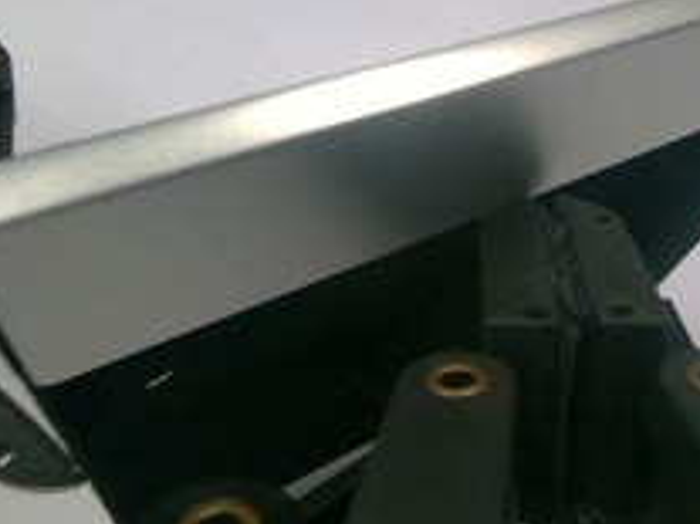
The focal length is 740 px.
1. From where this photo was taken, how far away is the point at [38, 376]?
92mm.
2. From where this photo was taken, how far away is the point at [295, 11]?
375mm.
3. From where this photo was taken, how far away is the point at [542, 366]?
75mm.
4. From where this photo was taken, how far away is the point at [492, 326]?
75mm.
5. From where this photo was taken, how far away is the point at [434, 380]?
70mm.
6. From where this photo was taken, how far away is the point at [583, 441]?
81mm.
7. If you stretched a string from the point at [542, 366] straight to the point at [38, 376], how long would it be?
Roughly 58mm in a straight line.
8. What's the distance to the point at [691, 437] from the camera position?
Somewhere near 59mm.
